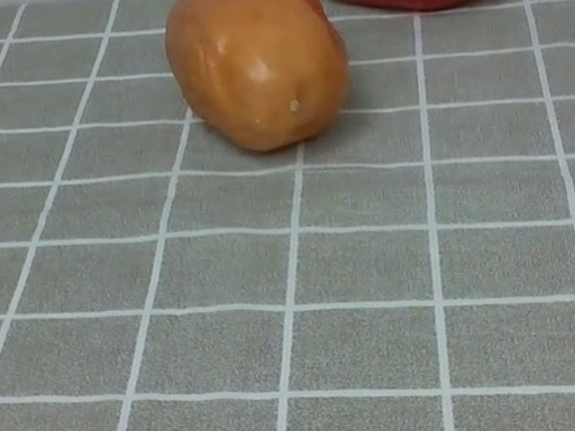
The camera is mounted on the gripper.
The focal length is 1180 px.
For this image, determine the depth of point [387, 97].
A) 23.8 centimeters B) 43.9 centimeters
B
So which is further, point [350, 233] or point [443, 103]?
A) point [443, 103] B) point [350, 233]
A
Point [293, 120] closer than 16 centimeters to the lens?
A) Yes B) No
B
